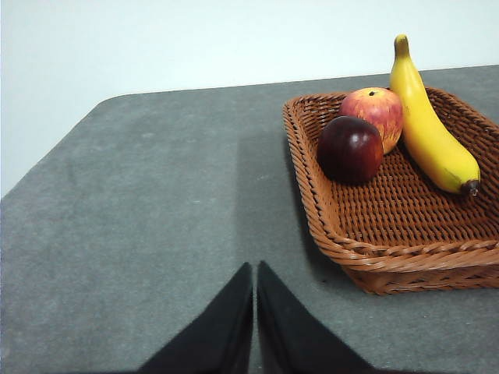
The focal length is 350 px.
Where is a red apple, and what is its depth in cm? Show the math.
Position in the image: (375, 104)
Opposite edges: (353, 91), (400, 133)
Span in pixels = sqrt((400 - 353)^2 + (133 - 91)^2) = 63 px
Real span: about 6.8 cm
Depth = focal length * real span / span in pixels = 350 * 6.8 / 63 = 37.8 cm
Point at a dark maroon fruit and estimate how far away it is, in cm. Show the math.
Position in the image: (351, 144)
Opposite edges: (350, 116), (350, 182)
Span in pixels = 182 - 116 = 66 px
Real span: about 6.4 cm
Depth = focal length * real span / span in pixels = 350 * 6.4 / 66 = 33.9 cm
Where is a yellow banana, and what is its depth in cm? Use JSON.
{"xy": [442, 157], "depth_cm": 32.0}
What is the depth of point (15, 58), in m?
0.651
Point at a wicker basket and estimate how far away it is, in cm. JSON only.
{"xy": [399, 234], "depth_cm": 29.3}
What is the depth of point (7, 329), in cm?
25.1
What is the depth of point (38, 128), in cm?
72.5
